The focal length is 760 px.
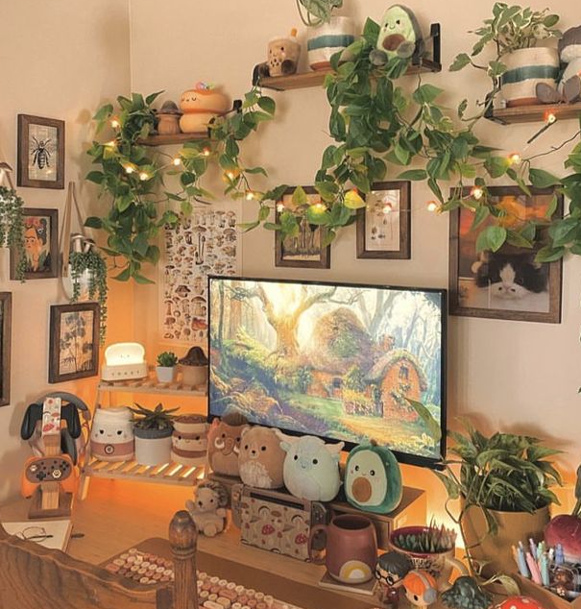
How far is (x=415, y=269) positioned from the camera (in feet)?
6.97

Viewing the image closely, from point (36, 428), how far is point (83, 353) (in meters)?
0.33

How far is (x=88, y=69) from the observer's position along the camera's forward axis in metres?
2.55

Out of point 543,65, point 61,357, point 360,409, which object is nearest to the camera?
point 543,65

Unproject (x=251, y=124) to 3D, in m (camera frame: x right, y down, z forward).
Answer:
(-0.12, -0.54, 2.26)

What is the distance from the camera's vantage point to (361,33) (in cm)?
214

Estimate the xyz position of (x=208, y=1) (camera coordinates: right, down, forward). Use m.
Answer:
(-0.27, -1.00, 2.49)

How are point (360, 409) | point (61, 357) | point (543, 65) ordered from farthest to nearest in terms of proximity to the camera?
point (61, 357) → point (360, 409) → point (543, 65)

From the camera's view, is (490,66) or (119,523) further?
(119,523)

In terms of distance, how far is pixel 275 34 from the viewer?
2.34 m

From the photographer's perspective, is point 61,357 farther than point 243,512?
Yes

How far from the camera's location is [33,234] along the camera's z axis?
2.39 meters

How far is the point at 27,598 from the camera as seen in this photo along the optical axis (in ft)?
4.20

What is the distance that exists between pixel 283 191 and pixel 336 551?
41.4 inches

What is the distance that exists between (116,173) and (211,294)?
0.52m

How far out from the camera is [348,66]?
1920mm

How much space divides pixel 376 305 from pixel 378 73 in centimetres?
61

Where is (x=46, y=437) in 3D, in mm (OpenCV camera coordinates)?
(-742, 404, 2284)

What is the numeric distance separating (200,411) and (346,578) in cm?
99

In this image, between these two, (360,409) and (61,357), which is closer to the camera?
(360,409)

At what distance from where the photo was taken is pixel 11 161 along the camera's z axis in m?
2.32

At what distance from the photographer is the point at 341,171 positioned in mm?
2058

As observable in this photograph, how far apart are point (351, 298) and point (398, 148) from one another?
16.7 inches
